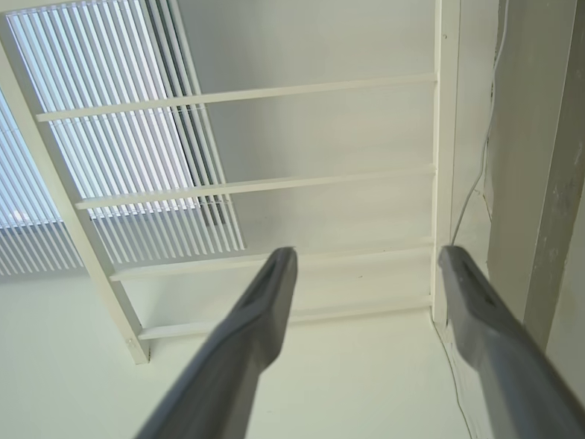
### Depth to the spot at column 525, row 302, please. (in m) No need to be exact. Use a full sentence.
The estimated depth of the spot at column 525, row 302 from the camera is 0.73 meters.

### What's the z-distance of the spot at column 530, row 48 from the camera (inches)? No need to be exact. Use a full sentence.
The depth of the spot at column 530, row 48 is 24 inches.

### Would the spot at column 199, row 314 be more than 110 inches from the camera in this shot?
No.

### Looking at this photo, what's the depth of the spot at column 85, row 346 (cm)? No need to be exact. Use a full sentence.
The camera sees the spot at column 85, row 346 at a depth of 115 centimeters.

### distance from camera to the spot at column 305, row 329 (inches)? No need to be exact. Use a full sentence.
Measured from the camera, the spot at column 305, row 329 is 39 inches away.

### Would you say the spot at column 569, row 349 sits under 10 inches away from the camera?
No.

